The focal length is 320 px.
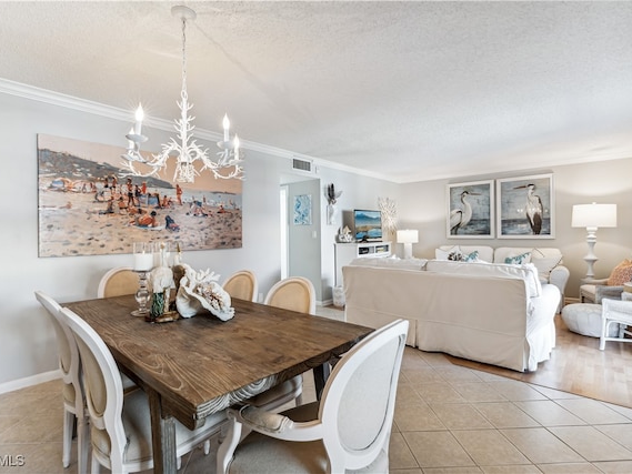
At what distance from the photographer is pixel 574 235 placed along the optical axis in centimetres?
541

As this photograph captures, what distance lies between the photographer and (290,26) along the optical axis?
178 cm

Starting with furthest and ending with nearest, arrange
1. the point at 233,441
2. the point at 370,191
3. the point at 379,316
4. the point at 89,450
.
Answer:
the point at 370,191
the point at 379,316
the point at 89,450
the point at 233,441

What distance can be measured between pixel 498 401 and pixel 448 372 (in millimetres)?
498

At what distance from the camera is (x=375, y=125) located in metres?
3.55

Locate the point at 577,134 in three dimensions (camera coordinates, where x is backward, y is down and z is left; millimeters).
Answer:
(-4045, -1245, -3175)

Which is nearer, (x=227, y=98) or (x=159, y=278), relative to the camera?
(x=159, y=278)

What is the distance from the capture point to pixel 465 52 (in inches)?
83.3

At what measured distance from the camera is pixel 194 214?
3482 mm

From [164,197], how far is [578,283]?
626cm

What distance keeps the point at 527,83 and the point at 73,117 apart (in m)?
3.75

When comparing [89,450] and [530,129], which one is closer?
[89,450]

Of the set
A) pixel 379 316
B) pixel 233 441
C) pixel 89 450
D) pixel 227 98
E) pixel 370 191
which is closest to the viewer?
pixel 233 441

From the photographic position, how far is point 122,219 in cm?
294

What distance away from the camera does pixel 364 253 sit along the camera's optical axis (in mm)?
5618

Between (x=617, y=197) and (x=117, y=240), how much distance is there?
6.87m

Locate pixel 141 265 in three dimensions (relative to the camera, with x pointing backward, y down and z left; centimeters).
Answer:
(-171, 16, 96)

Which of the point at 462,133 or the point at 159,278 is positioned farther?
the point at 462,133

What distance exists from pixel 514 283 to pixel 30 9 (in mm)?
3661

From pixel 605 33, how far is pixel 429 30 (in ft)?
3.42

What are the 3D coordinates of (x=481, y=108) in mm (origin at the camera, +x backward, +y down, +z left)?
(-3090, -1214, -1554)

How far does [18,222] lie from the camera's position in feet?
7.86

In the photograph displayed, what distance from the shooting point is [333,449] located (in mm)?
913
